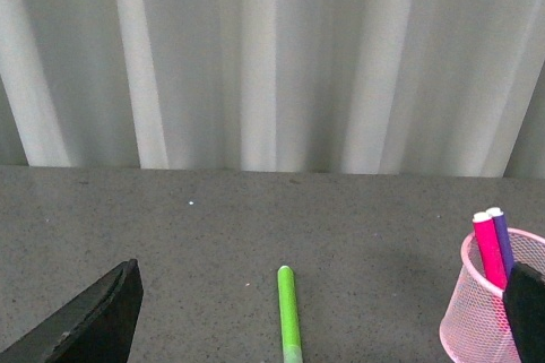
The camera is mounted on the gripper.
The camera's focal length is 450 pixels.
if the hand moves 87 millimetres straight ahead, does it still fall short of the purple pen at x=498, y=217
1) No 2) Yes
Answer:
2
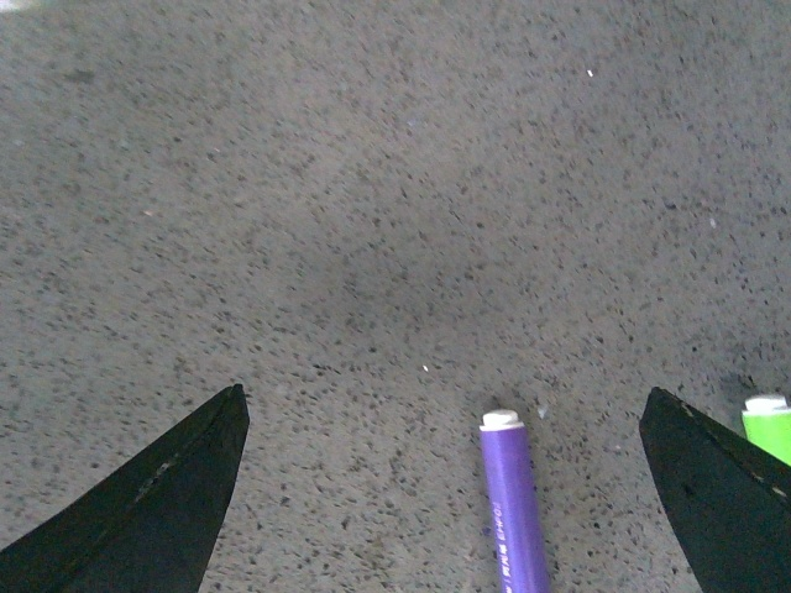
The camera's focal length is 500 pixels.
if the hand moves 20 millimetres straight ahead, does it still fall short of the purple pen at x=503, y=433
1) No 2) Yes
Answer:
2
